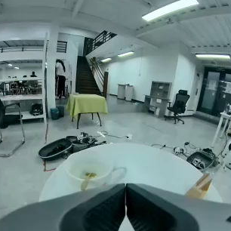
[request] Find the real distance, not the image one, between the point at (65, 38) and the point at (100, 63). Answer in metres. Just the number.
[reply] 3.20
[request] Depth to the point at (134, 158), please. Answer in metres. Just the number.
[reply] 0.38
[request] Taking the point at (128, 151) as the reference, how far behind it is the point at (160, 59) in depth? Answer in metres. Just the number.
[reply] 3.52
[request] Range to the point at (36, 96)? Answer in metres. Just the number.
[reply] 2.25
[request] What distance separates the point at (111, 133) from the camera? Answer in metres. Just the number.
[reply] 2.18
